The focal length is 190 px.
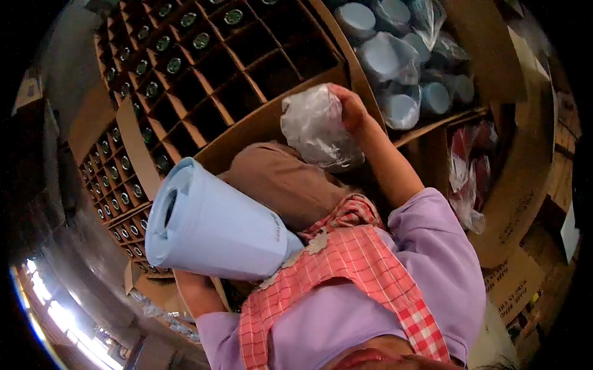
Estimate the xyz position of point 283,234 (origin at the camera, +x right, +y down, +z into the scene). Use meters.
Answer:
(-0.015, 0.073, 0.283)

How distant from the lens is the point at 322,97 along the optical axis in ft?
1.040

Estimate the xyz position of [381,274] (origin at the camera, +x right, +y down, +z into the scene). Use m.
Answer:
(0.099, 0.099, 0.183)

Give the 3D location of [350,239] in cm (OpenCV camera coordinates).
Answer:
(7.9, 7.4, 25.3)

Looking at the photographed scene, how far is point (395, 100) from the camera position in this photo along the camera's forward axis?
398mm

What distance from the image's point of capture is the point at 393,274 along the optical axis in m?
0.174

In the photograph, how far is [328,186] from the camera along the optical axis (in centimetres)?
35.0

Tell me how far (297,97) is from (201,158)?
33.9cm

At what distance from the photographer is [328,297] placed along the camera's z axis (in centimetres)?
19.8

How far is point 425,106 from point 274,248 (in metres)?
0.520

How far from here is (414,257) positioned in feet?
0.597

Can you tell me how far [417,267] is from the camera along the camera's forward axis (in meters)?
0.167

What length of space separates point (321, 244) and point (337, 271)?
0.223 ft

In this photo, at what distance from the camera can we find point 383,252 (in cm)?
20.6

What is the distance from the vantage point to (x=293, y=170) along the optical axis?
313 millimetres
